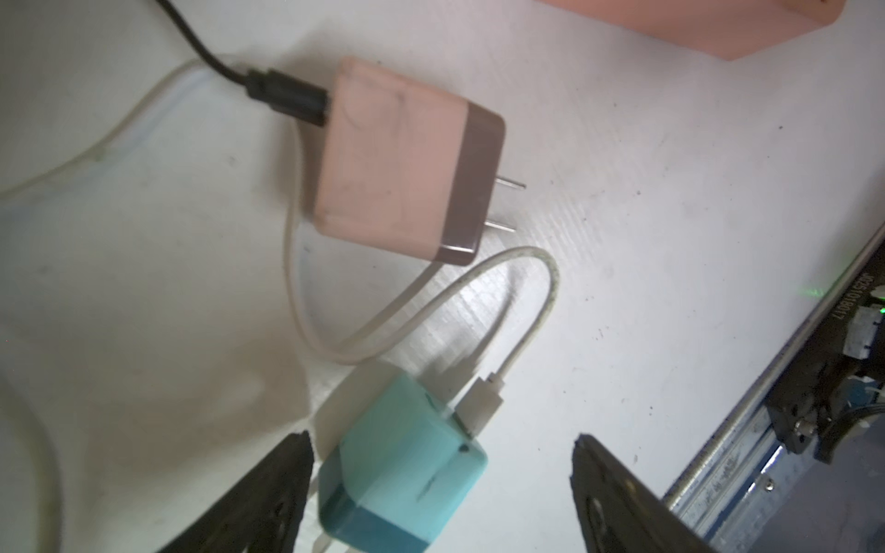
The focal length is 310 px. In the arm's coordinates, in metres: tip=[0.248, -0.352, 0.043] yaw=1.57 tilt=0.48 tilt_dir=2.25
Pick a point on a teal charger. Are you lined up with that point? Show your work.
Teal charger: pixel (404, 467)
Spot straight below the gripper: (434, 437)
Offset right in the image ≈ -0.011 m
Offset up in the image ≈ -0.007 m
Image right, in the arm's axes = (cos(yaw), sin(yaw)) = (cos(1.57), sin(1.57)) = (0.001, 1.000)
Image up, in the arm's axes = (-sin(yaw), cos(yaw)) = (-1.000, 0.001)
Move = offset right × image right + offset up × image up = -0.011 × (0.001, 1.000) + (-0.007) × (-1.000, 0.001) = (0.007, -0.011) m
New position = tip + move = (0.248, -0.352) + (0.007, -0.011) = (0.255, -0.363) m
Distance to move = √(0.007² + (-0.011)²) = 0.013 m
Lined up (within 0.02 m)? 0.013 < 0.02, so yes
